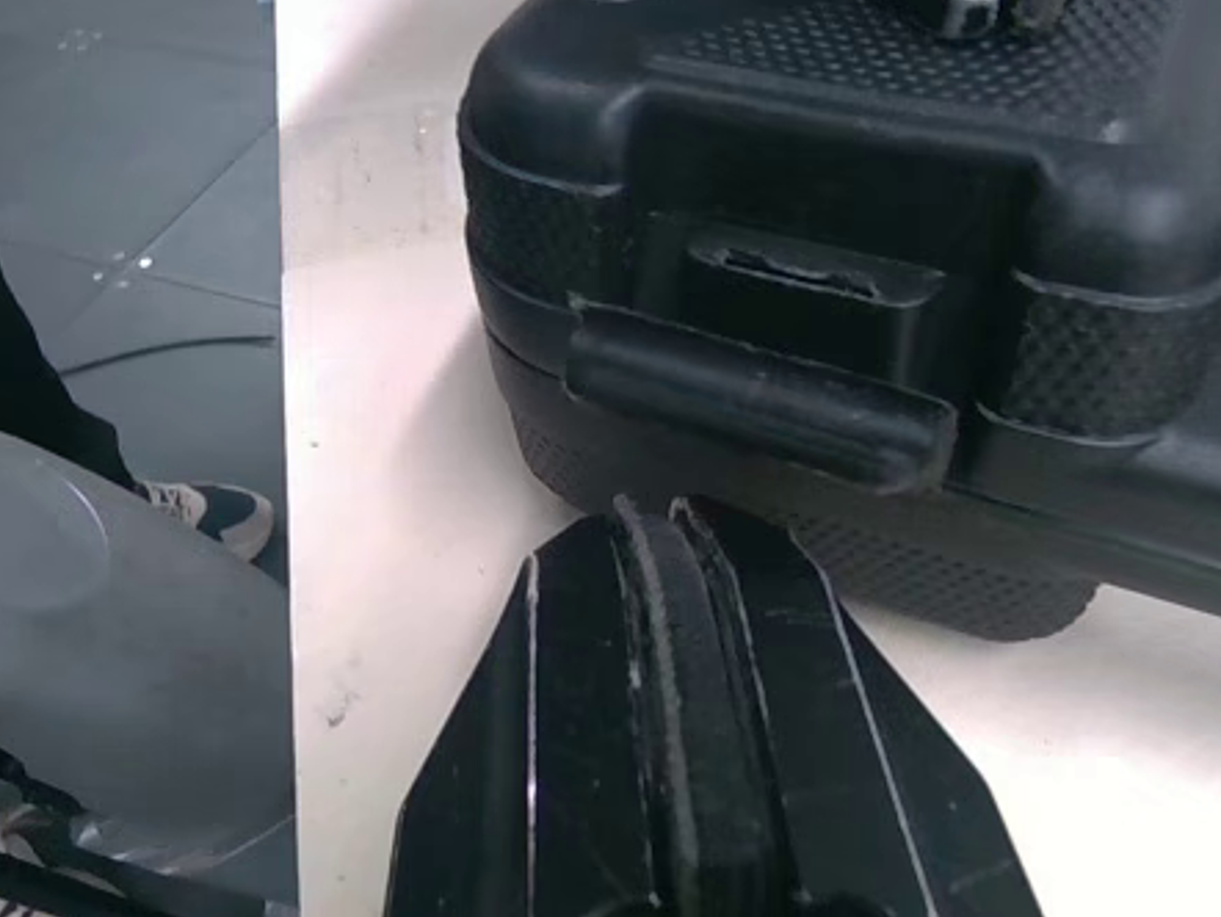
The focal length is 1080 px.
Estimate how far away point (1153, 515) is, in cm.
8.0
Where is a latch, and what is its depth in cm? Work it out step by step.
Pixel: (772, 382)
Edge pixels: (576, 302), (953, 391)
Span in the image = √((953 − 576)² + (391 − 302)²) = 387 px
True span ≈ 3.3 cm
Depth = focal length × true span / span in the image = 1080 × 3.3 / 387 = 9.2 cm
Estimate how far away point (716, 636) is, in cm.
6.9
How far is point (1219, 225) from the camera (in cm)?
7.0
